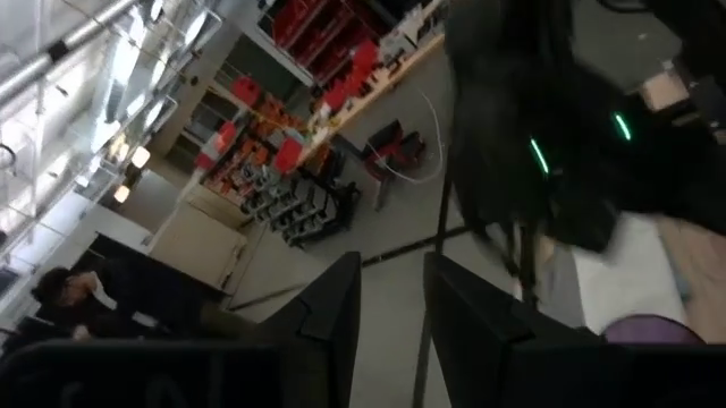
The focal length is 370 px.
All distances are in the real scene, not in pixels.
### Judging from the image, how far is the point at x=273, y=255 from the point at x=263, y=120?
About 193.4 cm.

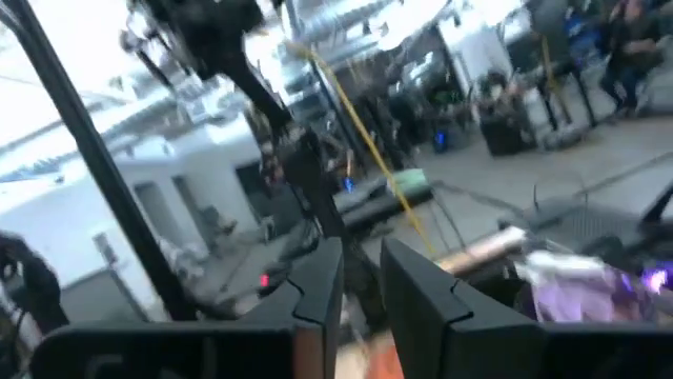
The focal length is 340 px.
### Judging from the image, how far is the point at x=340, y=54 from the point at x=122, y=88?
About 275.5 cm.

